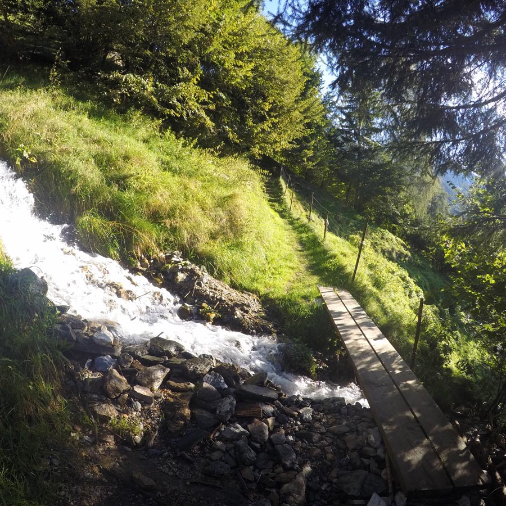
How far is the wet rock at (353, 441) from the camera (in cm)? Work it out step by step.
Edge pixels: (344, 442), (365, 442)
Real span ~ 18.9 cm
Apparent span = 365 - 344 = 21 px
Focal length ~ 400 px
Depth = focal length * real span / apparent span = 400 * 18.9 / 21 = 360.0 cm
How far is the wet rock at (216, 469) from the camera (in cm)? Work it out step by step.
Edge pixels: (202, 469), (231, 469)
Real span ~ 22.9 cm
Apparent span = 231 - 202 = 29 px
Depth = focal length * real span / apparent span = 400 * 22.9 / 29 = 315.9 cm
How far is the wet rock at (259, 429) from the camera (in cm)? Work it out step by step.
Edge pixels: (258, 420), (258, 442)
Real span ~ 20.7 cm
Apparent span = 442 - 420 = 22 px
Depth = focal length * real span / apparent span = 400 * 20.7 / 22 = 376.4 cm
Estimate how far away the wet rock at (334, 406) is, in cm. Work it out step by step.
Edge pixels: (322, 405), (346, 405)
Real span ~ 26.4 cm
Apparent span = 346 - 322 = 24 px
Depth = focal length * real span / apparent span = 400 * 26.4 / 24 = 440.0 cm
